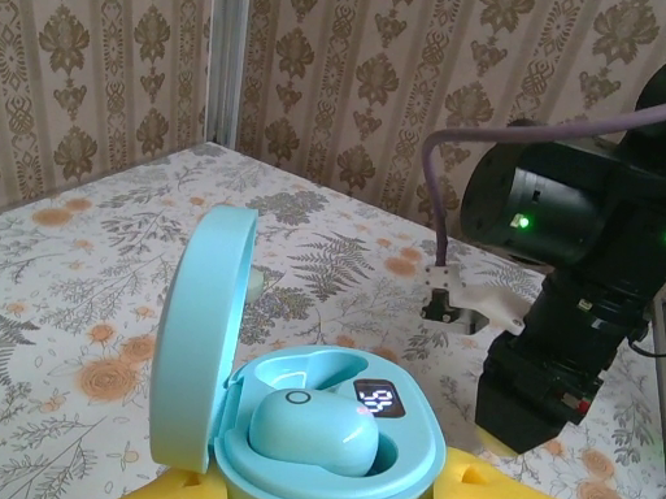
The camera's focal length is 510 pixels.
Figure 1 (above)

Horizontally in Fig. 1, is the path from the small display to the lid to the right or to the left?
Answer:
left
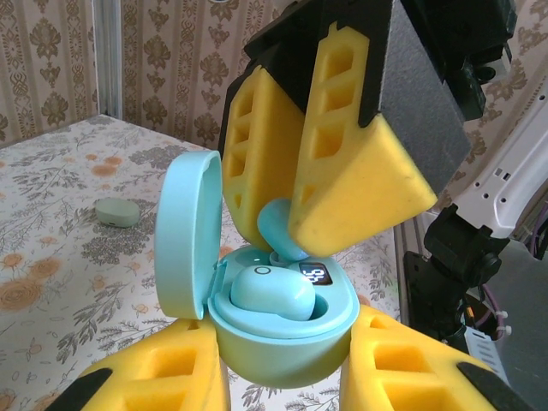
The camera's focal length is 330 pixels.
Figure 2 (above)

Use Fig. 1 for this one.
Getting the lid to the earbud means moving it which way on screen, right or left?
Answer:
right
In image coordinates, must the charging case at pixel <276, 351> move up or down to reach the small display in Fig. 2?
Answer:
up
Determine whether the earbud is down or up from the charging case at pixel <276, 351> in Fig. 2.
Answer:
up
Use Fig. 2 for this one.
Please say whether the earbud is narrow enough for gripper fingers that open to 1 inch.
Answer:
yes
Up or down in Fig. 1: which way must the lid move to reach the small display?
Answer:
down
